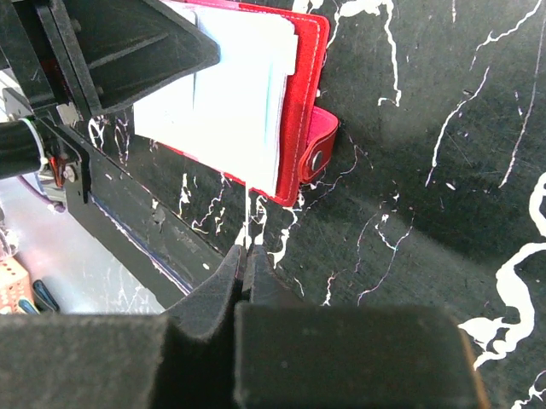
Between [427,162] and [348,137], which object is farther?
[348,137]

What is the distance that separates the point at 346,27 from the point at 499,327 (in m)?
0.156

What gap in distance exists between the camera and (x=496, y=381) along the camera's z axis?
180mm

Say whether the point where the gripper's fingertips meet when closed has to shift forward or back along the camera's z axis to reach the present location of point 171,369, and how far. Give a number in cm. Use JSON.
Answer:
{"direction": "back", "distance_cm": 11.0}

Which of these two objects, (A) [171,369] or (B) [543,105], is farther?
(B) [543,105]

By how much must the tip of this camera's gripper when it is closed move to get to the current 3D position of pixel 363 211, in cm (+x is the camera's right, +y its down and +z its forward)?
(5.8, -1.5, 4.8)

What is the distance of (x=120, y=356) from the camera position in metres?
0.031

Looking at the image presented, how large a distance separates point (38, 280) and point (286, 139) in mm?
678

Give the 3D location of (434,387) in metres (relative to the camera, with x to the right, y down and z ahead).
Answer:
(0.013, 0.015, 0.029)

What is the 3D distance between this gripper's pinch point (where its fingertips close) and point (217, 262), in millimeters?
155

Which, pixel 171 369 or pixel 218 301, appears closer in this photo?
pixel 171 369

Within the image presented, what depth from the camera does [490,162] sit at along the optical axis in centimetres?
15.2

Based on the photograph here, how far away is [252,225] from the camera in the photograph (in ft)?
0.839

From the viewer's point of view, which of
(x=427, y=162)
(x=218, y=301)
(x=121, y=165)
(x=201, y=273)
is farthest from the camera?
(x=121, y=165)

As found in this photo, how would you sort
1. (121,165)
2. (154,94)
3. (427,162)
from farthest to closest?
(121,165) > (154,94) > (427,162)

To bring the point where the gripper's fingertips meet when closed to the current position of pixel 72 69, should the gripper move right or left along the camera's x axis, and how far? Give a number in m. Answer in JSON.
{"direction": "left", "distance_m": 0.076}

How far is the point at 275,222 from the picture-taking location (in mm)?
241

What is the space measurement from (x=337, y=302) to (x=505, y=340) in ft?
0.293

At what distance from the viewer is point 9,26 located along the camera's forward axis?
0.133 metres

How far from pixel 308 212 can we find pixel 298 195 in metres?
0.012

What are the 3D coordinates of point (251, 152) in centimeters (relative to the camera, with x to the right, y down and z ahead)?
(-1.3, -3.0, 21.8)

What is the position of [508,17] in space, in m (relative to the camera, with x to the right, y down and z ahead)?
(0.085, -0.068, 0.134)

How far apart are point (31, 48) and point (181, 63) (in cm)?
7.4

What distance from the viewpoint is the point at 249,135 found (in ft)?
0.706

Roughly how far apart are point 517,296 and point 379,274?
6.4 cm

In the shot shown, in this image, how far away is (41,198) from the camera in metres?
0.506

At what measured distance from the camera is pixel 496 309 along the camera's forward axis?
16.9cm
